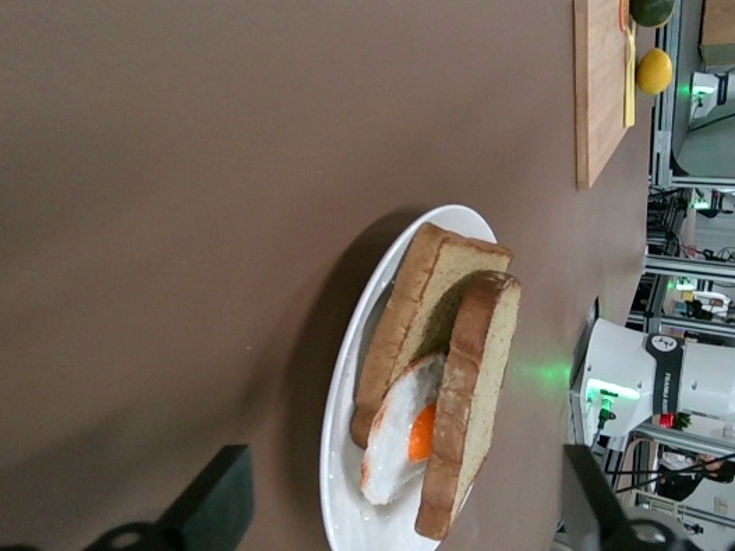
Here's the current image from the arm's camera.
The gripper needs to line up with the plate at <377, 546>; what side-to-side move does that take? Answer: Left: 0.027m.
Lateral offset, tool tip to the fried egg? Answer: Left: 0.014m.
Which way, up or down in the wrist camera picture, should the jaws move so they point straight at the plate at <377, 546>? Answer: Down.
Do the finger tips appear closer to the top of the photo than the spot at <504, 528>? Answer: Yes.
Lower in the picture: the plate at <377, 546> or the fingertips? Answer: The plate at <377, 546>.
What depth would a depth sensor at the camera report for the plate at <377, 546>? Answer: About 0.309m.
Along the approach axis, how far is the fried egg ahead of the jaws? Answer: About 0.130m.
